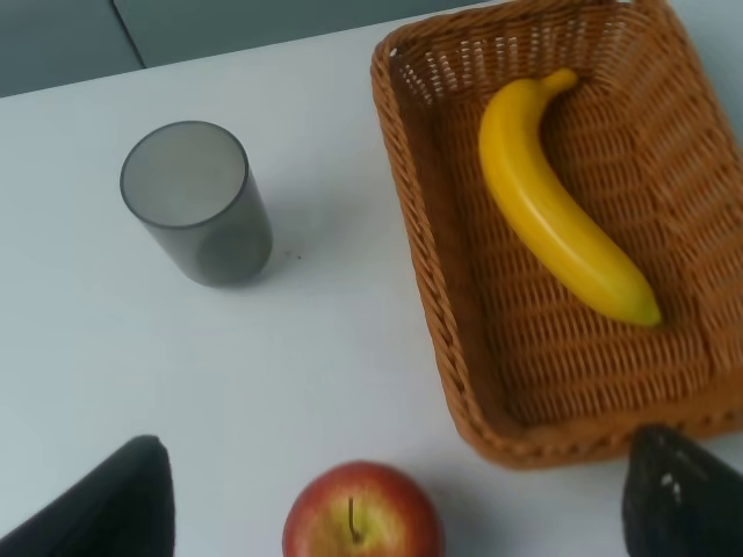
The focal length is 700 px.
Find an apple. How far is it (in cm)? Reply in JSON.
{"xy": [363, 513], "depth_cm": 34.6}
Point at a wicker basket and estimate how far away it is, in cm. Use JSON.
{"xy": [418, 232], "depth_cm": 41.7}
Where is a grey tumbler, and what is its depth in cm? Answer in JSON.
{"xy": [197, 203], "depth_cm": 40.2}
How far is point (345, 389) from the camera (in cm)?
44.5
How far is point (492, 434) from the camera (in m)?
0.36
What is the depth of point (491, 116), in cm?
47.8
